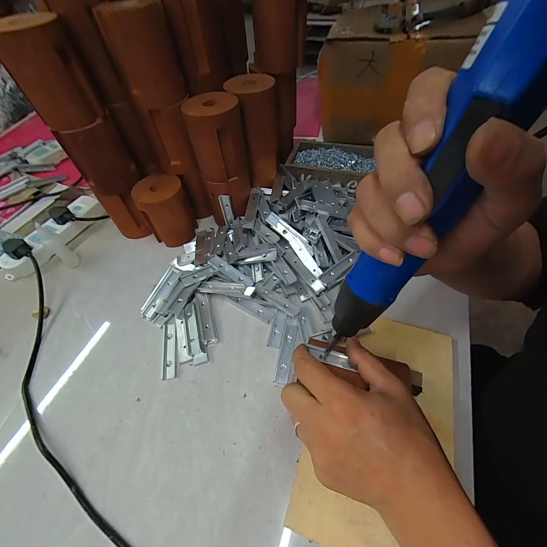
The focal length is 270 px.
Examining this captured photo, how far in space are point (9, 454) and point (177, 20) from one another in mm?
566

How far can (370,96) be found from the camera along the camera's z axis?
60.1 centimetres

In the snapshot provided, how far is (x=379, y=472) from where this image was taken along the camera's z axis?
180 mm

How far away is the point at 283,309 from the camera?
15.07 inches

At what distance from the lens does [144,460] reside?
29.5 centimetres

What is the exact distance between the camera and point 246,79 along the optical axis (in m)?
0.428

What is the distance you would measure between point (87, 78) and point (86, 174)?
0.410 ft

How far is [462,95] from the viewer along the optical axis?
0.118m

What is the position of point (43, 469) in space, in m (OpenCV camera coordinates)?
(-0.250, 0.212, 0.294)

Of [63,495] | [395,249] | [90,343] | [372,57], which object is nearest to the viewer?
[395,249]

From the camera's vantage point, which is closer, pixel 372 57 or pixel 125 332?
pixel 125 332

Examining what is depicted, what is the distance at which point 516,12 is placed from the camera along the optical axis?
10.0 cm

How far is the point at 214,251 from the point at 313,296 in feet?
0.579

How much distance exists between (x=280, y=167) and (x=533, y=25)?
17.63 inches

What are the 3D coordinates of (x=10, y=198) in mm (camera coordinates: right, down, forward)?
(-605, -172, 623)

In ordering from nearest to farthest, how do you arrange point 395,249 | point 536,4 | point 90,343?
point 536,4, point 395,249, point 90,343

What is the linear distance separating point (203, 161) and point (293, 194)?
15.5cm

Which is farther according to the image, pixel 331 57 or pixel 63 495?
pixel 331 57

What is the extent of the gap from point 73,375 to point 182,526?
0.740ft

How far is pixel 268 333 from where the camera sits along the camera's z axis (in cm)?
37.3

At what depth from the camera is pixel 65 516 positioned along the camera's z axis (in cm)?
27.0

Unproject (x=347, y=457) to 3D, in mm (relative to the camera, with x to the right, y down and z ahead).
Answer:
(51, 126, 186)
